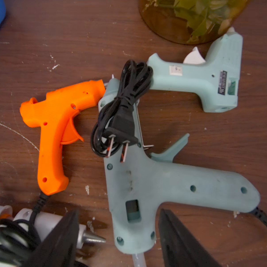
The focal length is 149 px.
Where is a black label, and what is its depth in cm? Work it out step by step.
Pixel: (223, 82)
Opposite edges: (221, 94), (223, 70)
Size in the image = √((223 - 221)² + (94 - 70)²) = 24 px
Real size ≈ 2.8 cm
Distance = focal length · real size / size in the image = 149 · 2.8 / 24 = 17.4 cm
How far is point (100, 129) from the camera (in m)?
0.122
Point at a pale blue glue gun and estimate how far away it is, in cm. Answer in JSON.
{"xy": [199, 78], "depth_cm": 17.2}
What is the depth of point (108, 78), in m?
0.208
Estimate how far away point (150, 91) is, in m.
0.202
